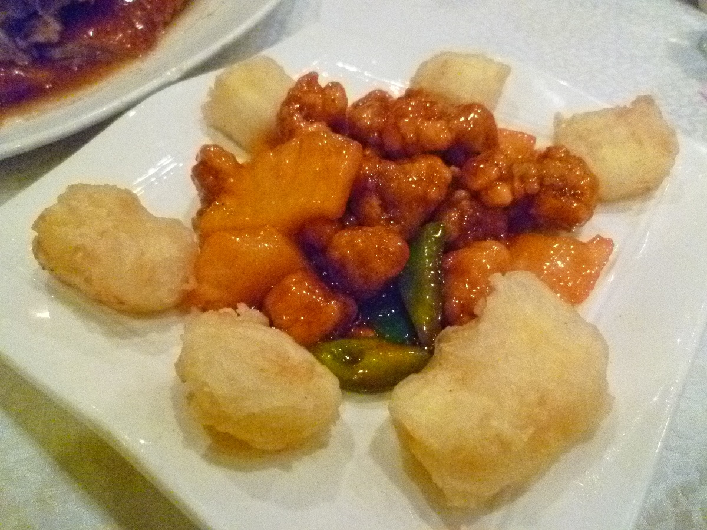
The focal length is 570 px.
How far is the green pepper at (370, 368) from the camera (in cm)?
23.8
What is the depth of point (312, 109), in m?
0.305
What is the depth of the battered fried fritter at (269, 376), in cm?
22.4
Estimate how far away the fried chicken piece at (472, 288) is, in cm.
25.7
